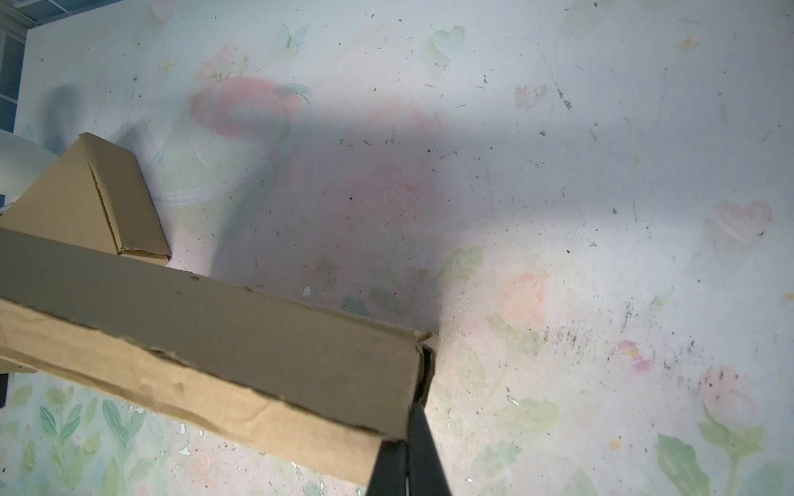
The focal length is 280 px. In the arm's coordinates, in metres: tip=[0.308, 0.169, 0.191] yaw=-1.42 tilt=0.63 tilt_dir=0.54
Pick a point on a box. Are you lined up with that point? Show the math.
Box: pixel (87, 205)
Going straight down, the gripper lands at: (400, 419)
Offset right in the image ≈ -0.413 m
Offset up in the image ≈ 0.139 m
Image right, in the arm's axes = (cos(yaw), sin(yaw)) = (cos(-1.42), sin(-1.42)) = (0.150, -0.989)
Image up, in the arm's axes = (-sin(yaw), cos(yaw)) = (0.989, 0.150)
Move = offset right × image right + offset up × image up = -0.413 × (0.150, -0.989) + 0.139 × (0.989, 0.150) = (0.076, 0.429) m
Goal = tip + move = (0.308, 0.169) + (0.076, 0.429) = (0.384, 0.598) m
Length of the move = √(0.076² + 0.429²) = 0.436 m
Lined up (within 0.02 m)? 0.436 ≥ 0.02, so no
